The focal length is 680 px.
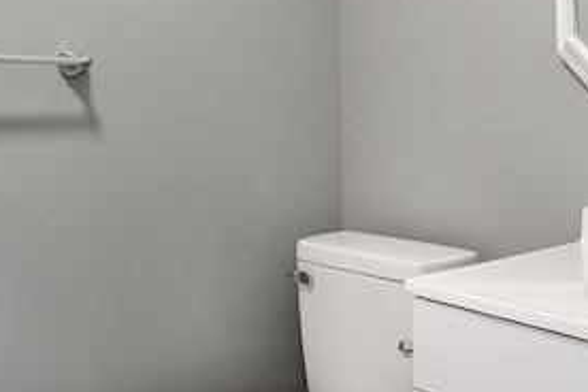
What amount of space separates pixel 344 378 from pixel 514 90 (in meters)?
0.75

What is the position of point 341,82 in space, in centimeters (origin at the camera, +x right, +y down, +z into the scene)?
(14, -32, 188)

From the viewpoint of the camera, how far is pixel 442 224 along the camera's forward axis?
5.35 ft

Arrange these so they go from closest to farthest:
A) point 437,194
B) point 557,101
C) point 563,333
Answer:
point 563,333
point 557,101
point 437,194

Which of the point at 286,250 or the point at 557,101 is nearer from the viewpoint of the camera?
the point at 557,101

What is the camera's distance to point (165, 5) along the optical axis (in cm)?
157

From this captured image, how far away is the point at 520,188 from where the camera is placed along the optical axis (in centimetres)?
144

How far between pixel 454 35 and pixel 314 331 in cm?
77

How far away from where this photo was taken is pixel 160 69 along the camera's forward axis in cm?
158

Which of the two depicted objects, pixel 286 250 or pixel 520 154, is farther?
pixel 286 250

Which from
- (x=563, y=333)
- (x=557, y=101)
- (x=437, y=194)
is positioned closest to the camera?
(x=563, y=333)

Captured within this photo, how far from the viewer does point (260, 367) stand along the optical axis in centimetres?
179

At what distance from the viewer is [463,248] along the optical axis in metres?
1.58

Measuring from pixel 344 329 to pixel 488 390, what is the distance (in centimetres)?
59

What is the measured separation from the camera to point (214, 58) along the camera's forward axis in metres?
1.65

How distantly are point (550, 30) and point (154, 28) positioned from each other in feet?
2.88

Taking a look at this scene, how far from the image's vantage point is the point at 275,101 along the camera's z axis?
5.79 ft

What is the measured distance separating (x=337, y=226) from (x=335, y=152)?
21 cm

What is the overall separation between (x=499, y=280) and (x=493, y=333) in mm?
118

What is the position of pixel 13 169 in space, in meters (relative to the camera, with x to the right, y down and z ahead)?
(-0.54, -0.06, 1.43)

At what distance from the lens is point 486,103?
148 cm

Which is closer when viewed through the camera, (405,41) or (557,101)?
(557,101)

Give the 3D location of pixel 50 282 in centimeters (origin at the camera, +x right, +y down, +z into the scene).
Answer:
(-48, 17, 149)
